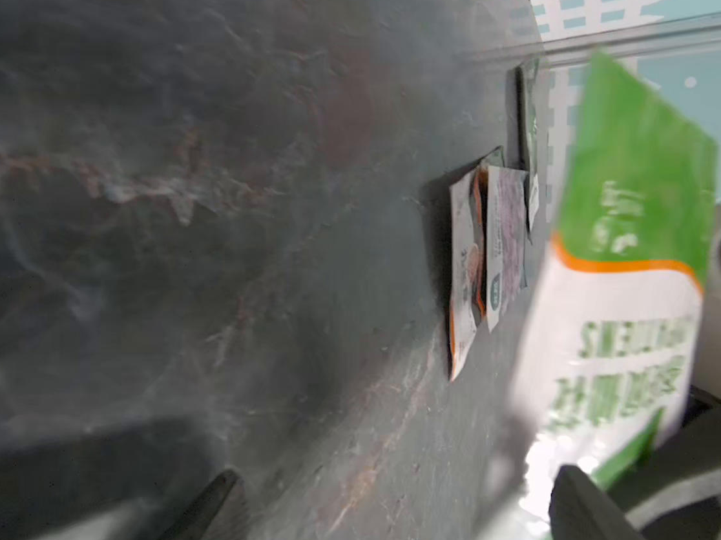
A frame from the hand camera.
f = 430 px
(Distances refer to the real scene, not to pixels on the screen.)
From the spot at (469,324) to the spot at (128,476) it is 219 millimeters.
From the spot at (362,390) to the spot at (101,60) it is 125 millimeters.
From the spot at (158,453) to the spot at (415,17) it is 184 millimeters.
The distance from the camera to the spot at (469,324) is 273 millimeters.
Relative to the camera, the spot at (101,60) sits at a depth of 78 millimeters.
Comparing how far the spot at (415,17) and the spot at (128,476) are from the camera, the nearer is the spot at (128,476).
Of the two, the spot at (362,390) and the spot at (608,395), the one nearest the camera is the spot at (608,395).
The camera depth at the spot at (158,453) is 92 millimeters.
